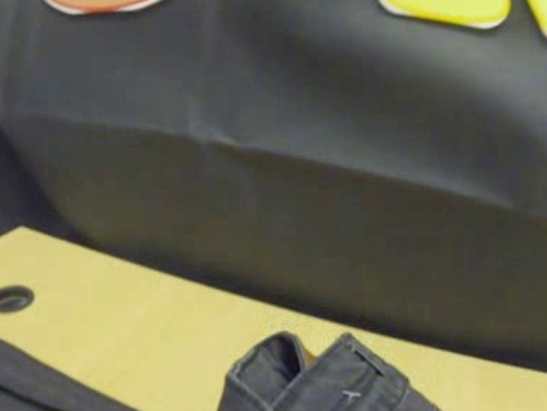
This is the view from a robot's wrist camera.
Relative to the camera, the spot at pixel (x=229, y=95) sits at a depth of 43.9 cm.
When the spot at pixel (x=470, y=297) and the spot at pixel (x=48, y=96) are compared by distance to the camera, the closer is the spot at pixel (x=470, y=297).
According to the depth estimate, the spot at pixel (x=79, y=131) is 50.3 cm from the camera.
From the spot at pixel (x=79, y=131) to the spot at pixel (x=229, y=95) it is 20.1 cm.
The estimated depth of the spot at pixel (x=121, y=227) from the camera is 53.5 cm.
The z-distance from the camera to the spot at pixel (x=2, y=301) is 43.6 cm.
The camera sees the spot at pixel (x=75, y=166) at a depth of 52.3 cm.
